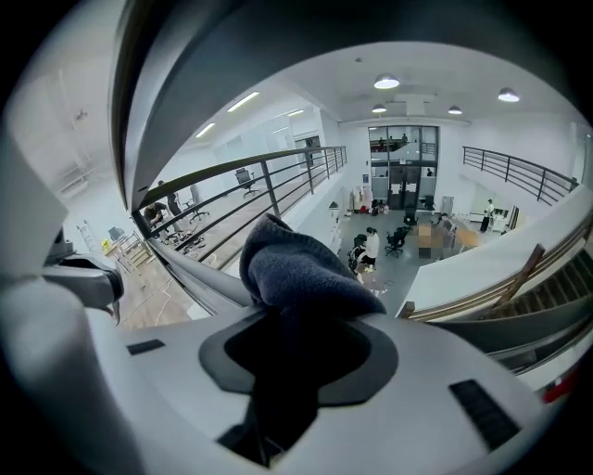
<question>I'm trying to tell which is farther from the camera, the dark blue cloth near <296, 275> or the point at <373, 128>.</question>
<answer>the point at <373, 128></answer>
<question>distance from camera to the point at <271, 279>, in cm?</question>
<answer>10 centimetres</answer>
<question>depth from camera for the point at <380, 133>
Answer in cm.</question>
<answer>565 centimetres</answer>
